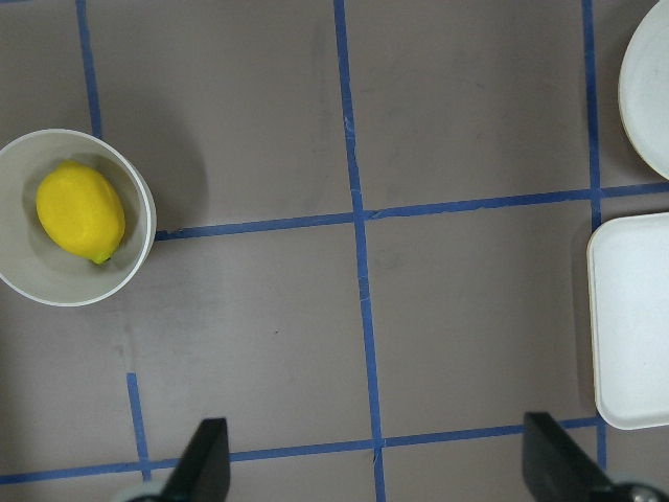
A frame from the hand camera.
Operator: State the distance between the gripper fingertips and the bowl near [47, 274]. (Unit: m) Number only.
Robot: 0.404
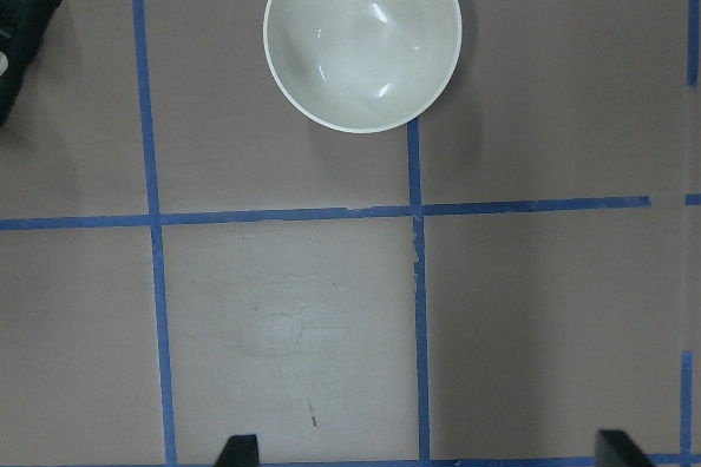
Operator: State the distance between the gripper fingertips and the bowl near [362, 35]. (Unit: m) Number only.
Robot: 0.400
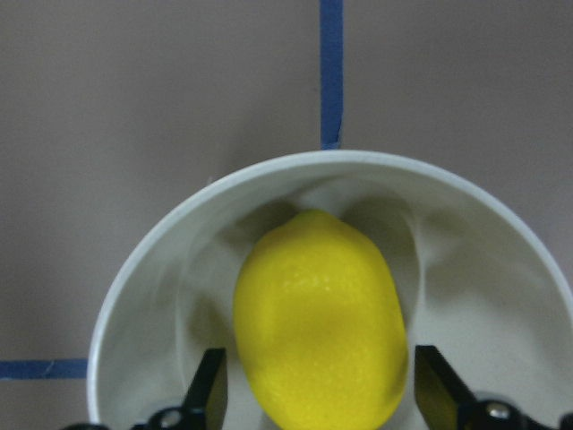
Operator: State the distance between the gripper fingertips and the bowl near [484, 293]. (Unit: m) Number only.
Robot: 0.081
